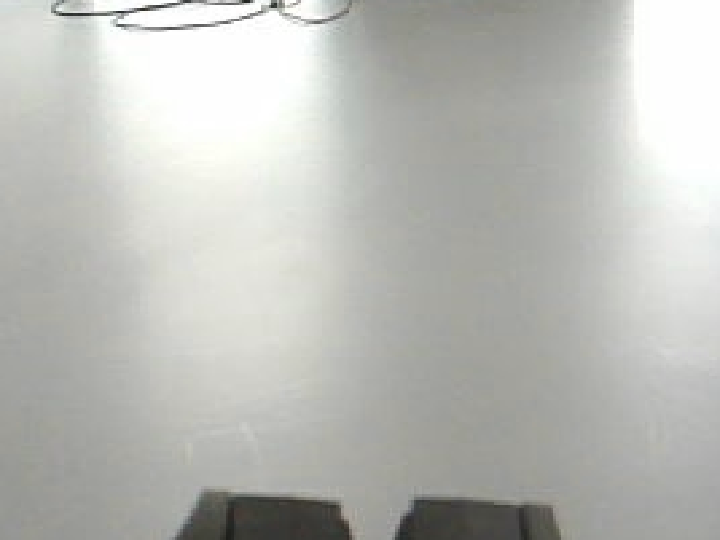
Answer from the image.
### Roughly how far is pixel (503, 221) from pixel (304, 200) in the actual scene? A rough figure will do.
Looks like 0.4 m.

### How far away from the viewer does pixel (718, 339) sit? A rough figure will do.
That's 1.9 m.

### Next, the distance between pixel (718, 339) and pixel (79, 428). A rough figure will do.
Best guess: 0.9 m.

